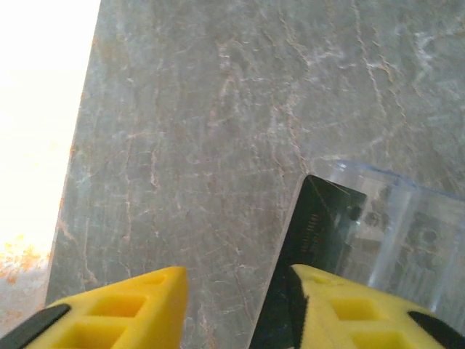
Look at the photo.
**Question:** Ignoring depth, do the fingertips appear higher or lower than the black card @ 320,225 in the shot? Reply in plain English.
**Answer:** In the shot, the fingertips appear lower than the black card @ 320,225.

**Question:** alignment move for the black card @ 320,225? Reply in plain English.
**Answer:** The lateral and vertical move bringing the gripper in line with the black card @ 320,225 is 1.3 inches right and 0.3 inches up.

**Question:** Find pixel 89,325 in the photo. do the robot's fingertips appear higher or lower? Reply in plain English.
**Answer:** The robot's fingertips are higher in the photo.

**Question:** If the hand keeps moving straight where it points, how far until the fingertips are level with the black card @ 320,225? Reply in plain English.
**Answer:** Along the tool axis, the black card @ 320,225 sits beyond the tool tip by 0.9 inches.

